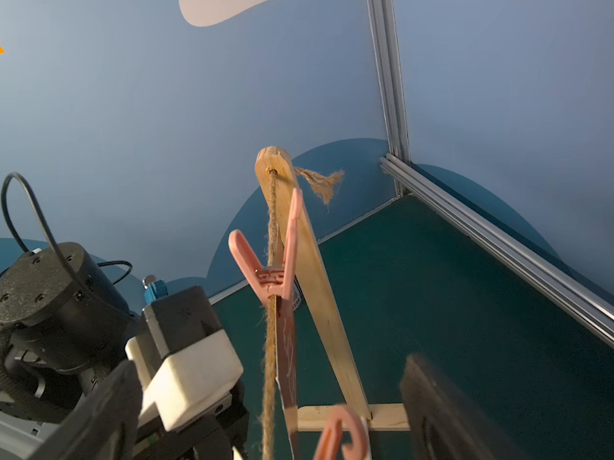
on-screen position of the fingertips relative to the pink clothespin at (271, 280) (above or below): Below.
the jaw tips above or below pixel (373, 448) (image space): Above.
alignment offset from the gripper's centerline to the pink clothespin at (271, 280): Right: 0.1 inches, down: 1.0 inches.
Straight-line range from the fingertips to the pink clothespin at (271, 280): 3.0 inches.
